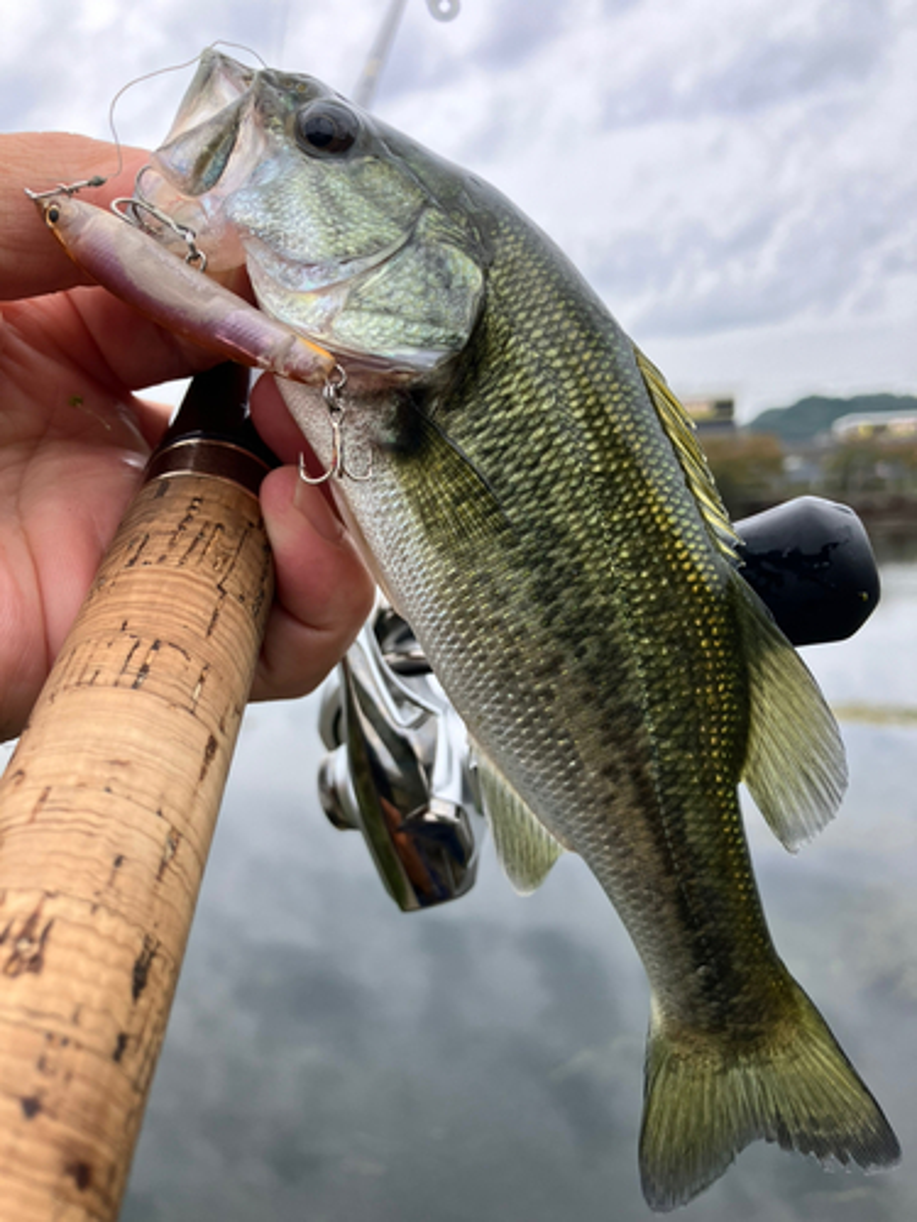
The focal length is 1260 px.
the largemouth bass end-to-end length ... 212 mm
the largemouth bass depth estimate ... 202 mm
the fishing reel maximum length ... 147 mm
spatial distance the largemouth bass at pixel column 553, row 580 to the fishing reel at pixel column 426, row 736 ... 119 mm
